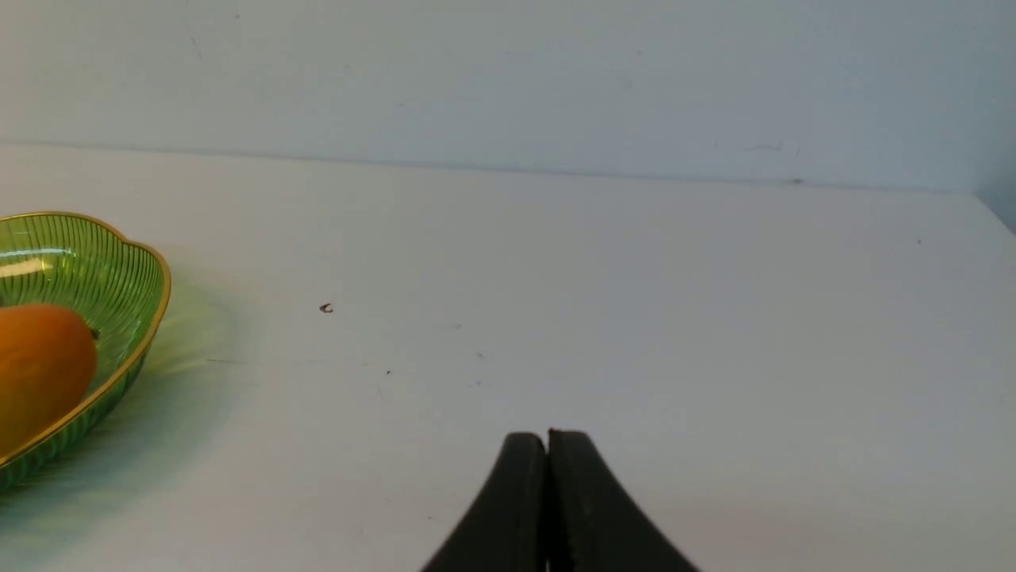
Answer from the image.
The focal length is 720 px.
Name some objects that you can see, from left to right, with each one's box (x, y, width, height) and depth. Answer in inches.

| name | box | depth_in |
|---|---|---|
| green glass bowl | [0, 212, 171, 279] | 15.2 |
| orange fruit | [0, 303, 98, 155] | 11.9 |

